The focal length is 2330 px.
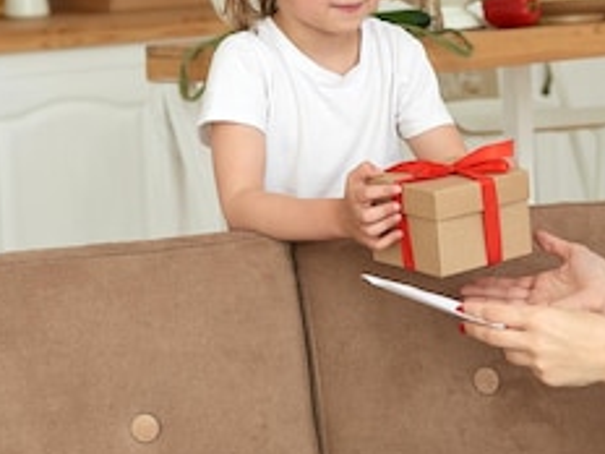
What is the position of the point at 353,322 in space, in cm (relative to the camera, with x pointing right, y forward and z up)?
(6, 259, -11)

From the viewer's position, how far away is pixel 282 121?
286 cm

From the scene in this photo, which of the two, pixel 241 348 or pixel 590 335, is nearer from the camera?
pixel 590 335

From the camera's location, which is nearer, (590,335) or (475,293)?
(590,335)

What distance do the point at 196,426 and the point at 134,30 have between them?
8.41 feet

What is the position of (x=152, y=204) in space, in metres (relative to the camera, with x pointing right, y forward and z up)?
(-0.30, 4.67, 0.04)

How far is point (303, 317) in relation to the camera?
103 inches

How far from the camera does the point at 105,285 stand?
8.24ft

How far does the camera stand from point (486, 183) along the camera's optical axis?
2361 mm

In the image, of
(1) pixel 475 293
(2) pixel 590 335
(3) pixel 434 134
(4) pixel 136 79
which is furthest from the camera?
(4) pixel 136 79

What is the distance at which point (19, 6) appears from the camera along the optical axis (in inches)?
209

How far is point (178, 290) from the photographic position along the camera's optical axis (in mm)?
2531

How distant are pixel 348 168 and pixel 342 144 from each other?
0.11 ft

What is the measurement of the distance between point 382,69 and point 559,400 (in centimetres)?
54

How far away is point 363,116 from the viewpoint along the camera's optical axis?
2898 millimetres

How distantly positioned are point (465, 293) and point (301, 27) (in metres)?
0.57

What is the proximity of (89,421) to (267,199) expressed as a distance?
0.35 m

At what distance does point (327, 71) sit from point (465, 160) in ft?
1.65

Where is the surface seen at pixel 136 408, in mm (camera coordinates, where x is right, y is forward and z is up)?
(-175, 2497, -192)

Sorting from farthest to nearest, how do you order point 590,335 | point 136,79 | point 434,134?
point 136,79
point 434,134
point 590,335

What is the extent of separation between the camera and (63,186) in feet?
16.4

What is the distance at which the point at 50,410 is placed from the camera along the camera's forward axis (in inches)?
97.0

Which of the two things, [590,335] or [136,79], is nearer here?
[590,335]
